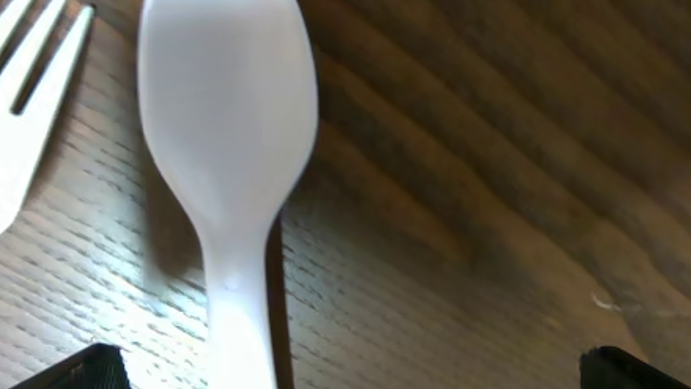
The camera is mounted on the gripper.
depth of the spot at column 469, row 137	110 millimeters.
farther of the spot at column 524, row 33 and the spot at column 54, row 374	The spot at column 524, row 33.
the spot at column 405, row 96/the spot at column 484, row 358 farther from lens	The spot at column 484, row 358.
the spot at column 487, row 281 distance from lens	121 millimeters.
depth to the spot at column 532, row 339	126 millimeters.
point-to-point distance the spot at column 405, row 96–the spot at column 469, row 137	17 millimeters.
